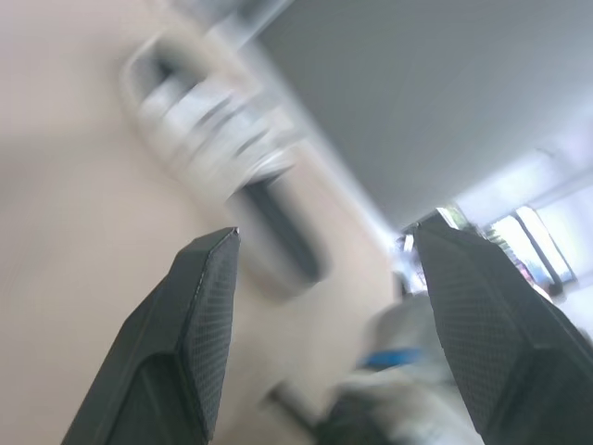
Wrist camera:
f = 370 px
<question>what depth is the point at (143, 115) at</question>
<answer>26.4 centimetres.</answer>
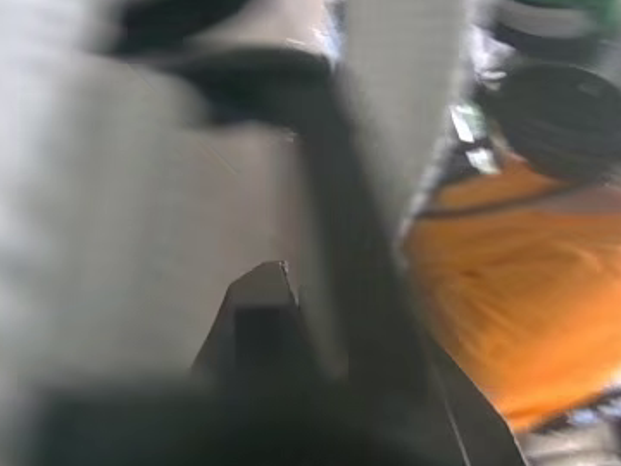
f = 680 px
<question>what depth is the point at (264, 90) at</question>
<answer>9.0 centimetres.</answer>
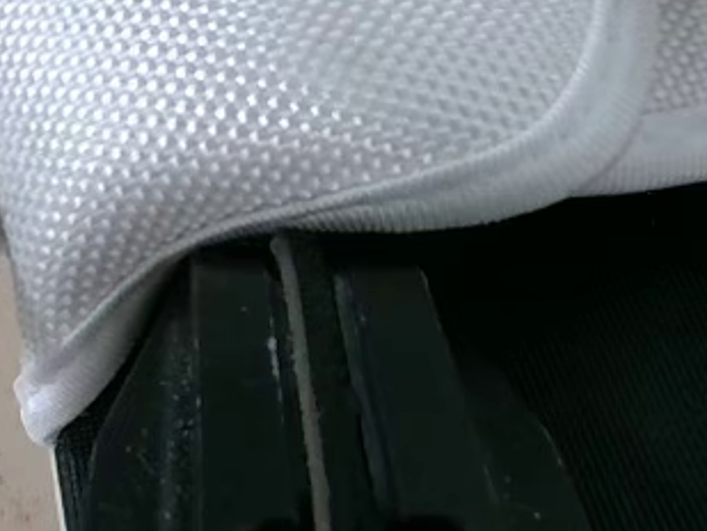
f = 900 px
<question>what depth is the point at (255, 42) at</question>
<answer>7.6 centimetres.</answer>
